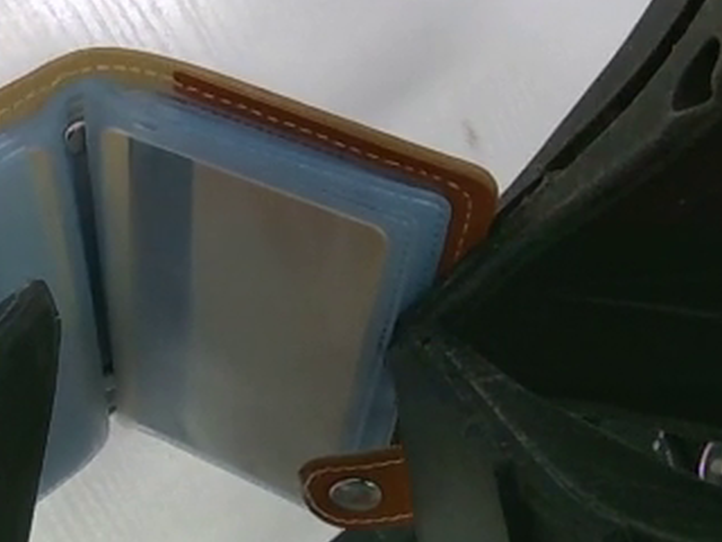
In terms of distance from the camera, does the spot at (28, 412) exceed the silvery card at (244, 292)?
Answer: No
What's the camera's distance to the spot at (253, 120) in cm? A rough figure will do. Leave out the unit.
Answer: 14
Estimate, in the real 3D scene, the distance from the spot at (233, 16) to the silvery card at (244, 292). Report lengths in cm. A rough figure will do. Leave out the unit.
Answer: 14
